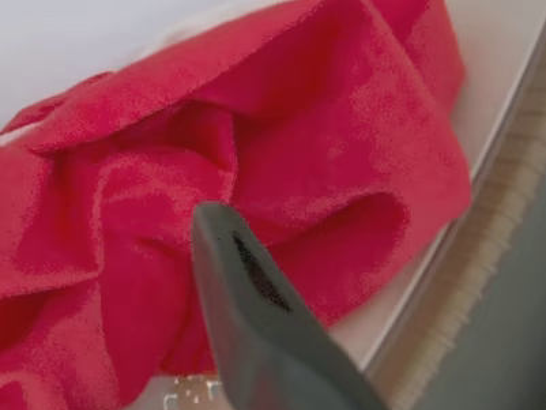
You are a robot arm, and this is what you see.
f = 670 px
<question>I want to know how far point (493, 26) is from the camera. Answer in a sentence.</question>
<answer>That's 0.202 m.</answer>
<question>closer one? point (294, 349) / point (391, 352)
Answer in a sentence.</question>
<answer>Point (294, 349) is closest.</answer>
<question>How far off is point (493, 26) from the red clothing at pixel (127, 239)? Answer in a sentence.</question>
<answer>That's roughly 0.115 m.</answer>
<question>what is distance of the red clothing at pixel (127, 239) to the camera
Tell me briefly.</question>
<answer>Roughly 0.161 m.</answer>
